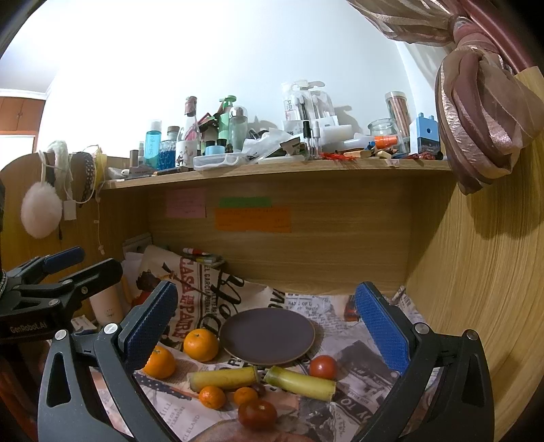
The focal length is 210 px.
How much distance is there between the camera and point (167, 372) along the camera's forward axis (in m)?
0.25

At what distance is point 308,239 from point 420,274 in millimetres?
292

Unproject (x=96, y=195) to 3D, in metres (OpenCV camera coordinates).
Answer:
(-0.427, -0.074, 0.396)

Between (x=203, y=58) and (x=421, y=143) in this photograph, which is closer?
(x=421, y=143)

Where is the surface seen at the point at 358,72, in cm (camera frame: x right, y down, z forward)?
(25.2, -41.9, 42.4)

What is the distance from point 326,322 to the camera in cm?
45.2

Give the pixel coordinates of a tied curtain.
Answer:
[475,112]

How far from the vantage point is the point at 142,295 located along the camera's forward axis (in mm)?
469

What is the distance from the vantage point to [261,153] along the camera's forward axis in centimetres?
34.3

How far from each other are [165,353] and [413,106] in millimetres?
788

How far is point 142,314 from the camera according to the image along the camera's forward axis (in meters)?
0.07

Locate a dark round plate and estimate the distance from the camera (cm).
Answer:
[267,334], 40.2 cm

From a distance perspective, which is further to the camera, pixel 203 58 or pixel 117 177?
pixel 203 58

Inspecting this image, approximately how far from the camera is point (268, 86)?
492mm

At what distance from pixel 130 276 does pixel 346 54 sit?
2.883 ft

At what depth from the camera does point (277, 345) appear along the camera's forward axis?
36.6cm

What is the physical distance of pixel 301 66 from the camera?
0.46m

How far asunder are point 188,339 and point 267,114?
21.93 inches

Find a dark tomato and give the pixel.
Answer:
[257, 413]

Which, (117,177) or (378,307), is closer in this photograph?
(378,307)
